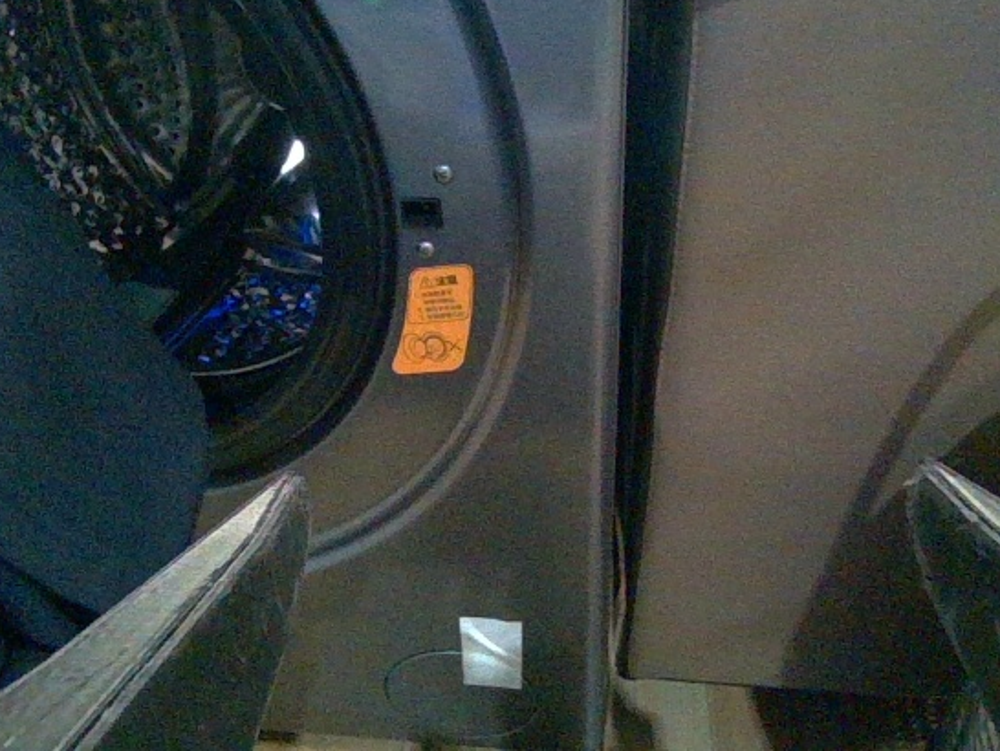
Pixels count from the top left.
nearer the camera? the small white label at [491, 642] or the yellow sticker at [434, 337]
yellow sticker
Measure the straight-line distance from the small white label at [491, 642] to the yellow sticker at [434, 337]. Use centimeters. Leave out the unit.
22.3
What's the yellow sticker at [434, 337]'s width? Use centimeters. Leave out the unit.
3.0
